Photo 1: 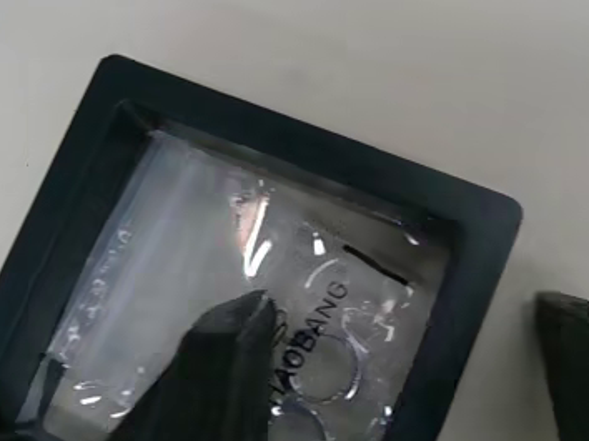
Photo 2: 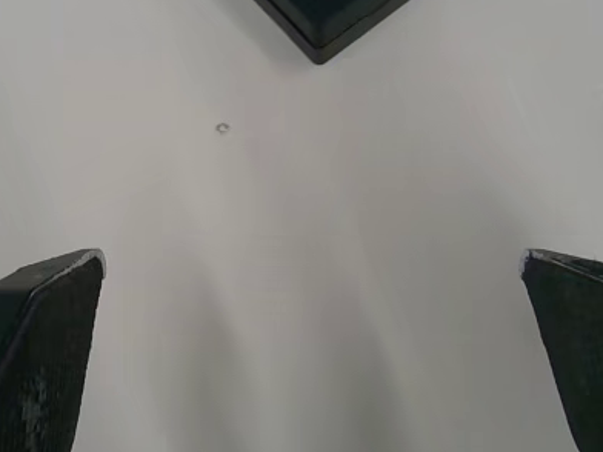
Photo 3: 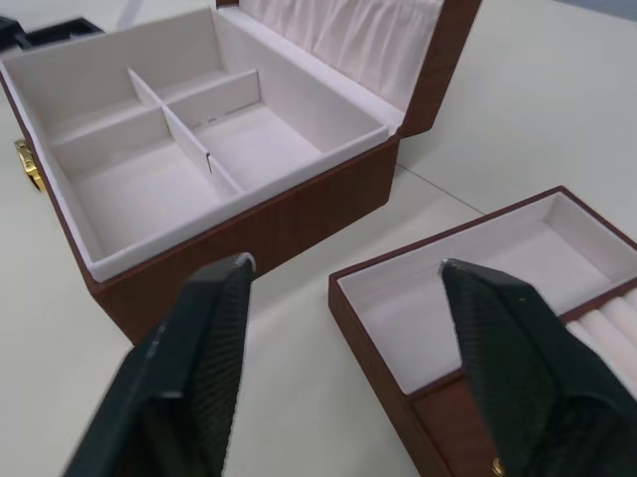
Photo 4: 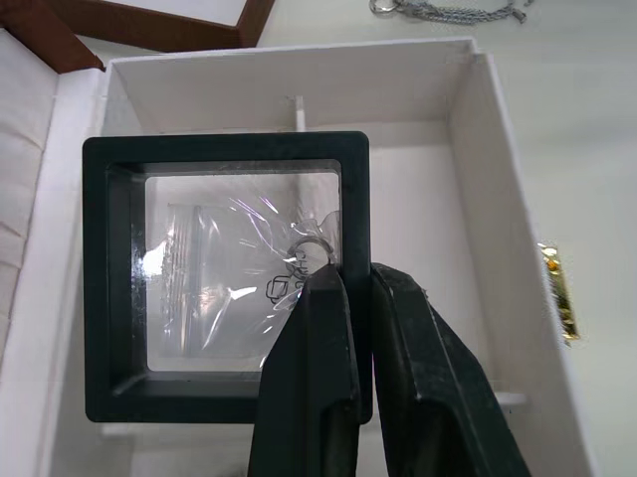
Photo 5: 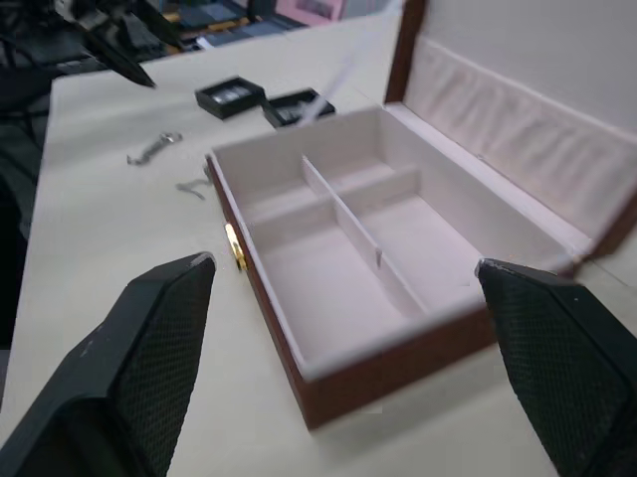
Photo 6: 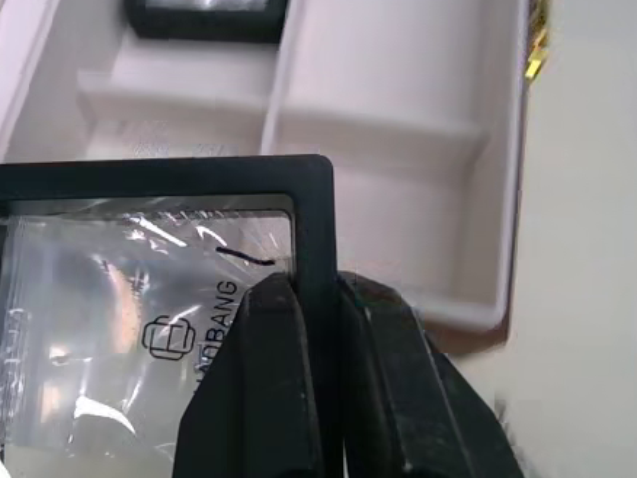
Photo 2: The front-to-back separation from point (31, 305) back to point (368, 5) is 0.094 meters.
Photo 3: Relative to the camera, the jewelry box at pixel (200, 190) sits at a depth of 0.255 meters.
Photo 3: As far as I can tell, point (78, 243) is 0.158 meters from the camera.
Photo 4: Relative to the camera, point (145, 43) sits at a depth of 0.244 meters.
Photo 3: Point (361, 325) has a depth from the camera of 0.171 meters.
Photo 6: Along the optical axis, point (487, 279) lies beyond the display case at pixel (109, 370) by 0.081 meters.
